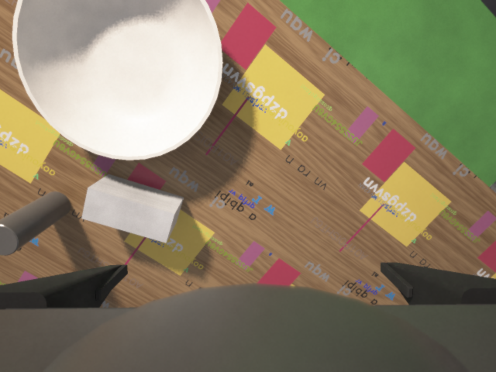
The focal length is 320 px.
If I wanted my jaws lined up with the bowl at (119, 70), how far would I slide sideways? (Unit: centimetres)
11.5 left
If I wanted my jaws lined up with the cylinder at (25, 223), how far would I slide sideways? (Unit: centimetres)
17.9 left
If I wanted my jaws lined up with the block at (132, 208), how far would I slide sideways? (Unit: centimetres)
10.3 left
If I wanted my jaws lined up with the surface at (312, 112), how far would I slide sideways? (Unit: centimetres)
5.4 right
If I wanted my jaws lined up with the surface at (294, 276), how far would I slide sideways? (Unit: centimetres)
4.3 right
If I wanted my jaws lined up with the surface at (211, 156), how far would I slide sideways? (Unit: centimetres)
3.9 left
